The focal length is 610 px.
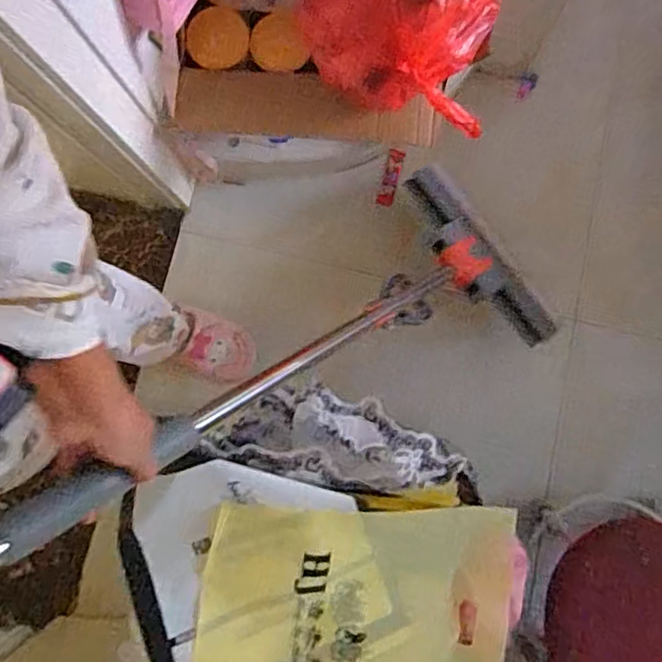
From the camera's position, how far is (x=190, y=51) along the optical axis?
0.920 m

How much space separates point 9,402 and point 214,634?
21.02 inches

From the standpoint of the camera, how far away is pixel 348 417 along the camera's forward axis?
774 mm

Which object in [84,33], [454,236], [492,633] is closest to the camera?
[84,33]

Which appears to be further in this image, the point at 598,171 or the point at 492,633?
the point at 598,171

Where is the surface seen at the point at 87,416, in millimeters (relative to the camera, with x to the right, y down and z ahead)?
(-165, 55, 430)

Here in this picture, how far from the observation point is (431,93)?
0.799 metres

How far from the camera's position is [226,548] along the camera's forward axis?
0.778 m

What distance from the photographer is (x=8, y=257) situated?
0.330 metres

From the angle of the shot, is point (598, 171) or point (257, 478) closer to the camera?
point (257, 478)

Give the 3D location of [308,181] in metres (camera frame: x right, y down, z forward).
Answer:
(-0.046, -0.313, 1.235)

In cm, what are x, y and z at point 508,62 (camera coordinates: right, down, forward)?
(38.8, -58.8, 125.3)

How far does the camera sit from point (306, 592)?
0.802 m

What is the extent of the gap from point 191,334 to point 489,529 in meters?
0.618

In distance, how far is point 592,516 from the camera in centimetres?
107.1

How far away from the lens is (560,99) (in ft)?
4.179

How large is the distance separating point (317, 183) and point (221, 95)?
0.333 meters

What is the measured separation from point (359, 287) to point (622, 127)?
0.655 meters

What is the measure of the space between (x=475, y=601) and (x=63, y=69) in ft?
2.667

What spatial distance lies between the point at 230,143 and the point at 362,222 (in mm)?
309

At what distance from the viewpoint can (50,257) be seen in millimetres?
349

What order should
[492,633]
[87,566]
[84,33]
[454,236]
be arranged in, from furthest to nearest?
[87,566] > [454,236] > [492,633] > [84,33]
